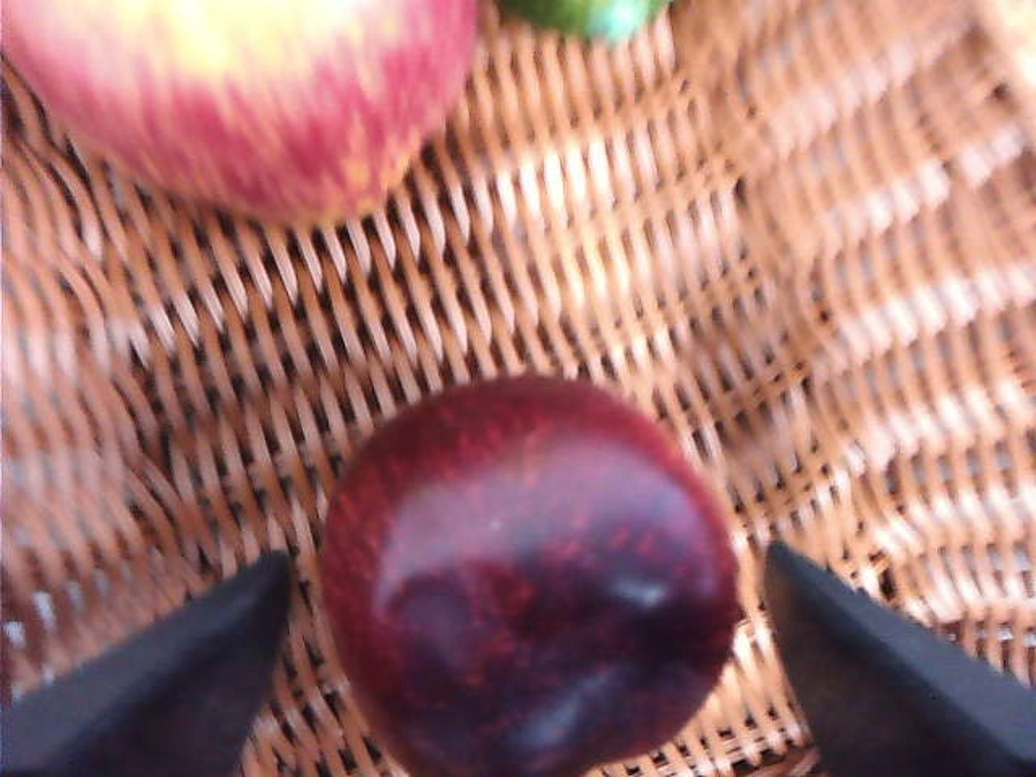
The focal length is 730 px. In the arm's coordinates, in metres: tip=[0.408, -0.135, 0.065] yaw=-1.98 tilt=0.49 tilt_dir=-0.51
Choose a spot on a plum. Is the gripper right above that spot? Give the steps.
Plum: pixel (531, 575)
Spot straight below the gripper: (536, 566)
Gap right in the picture ≈ -0.002 m
Gap up in the picture ≈ 0.002 m
Picture right, in the arm's axes = (cos(yaw), sin(yaw)) = (cos(-1.98), sin(-1.98)) = (-0.398, -0.917)
Picture up, in the arm's axes = (-sin(yaw), cos(yaw)) = (0.917, -0.398)
Move = gap right * picture right + gap up * picture up = -0.002 * (-0.398, -0.917) + 0.002 * (0.917, -0.398) = (0.003, 0.001) m
New position = tip + move = (0.408, -0.135) + (0.003, 0.001) = (0.411, -0.134) m
Length of the move = sqrt(0.003^2 + 0.001^2) = 0.003 m
Lined up (within 0.02 m)? 0.003 < 0.02, so yes
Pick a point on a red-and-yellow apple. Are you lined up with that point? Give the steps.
Red-and-yellow apple: pixel (242, 97)
Spot straight below the gripper: (536, 566)
Gap right in the picture ≈ -0.039 m
Gap up in the picture ≈ 0.063 m
Picture right, in the arm's axes = (cos(yaw), sin(yaw)) = (cos(-1.98), sin(-1.98)) = (-0.398, -0.917)
Picture up, in the arm's axes = (-sin(yaw), cos(yaw)) = (0.917, -0.398)
Move = gap right * picture right + gap up * picture up = -0.039 * (-0.398, -0.917) + 0.063 * (0.917, -0.398) = (0.073, 0.011) m
New position = tip + move = (0.408, -0.135) + (0.073, 0.011) = (0.481, -0.124) m
Length of the move = sqrt(0.073^2 + 0.011^2) = 0.074 m
Lined up (within 0.02 m)? 0.074 >= 0.02, so no
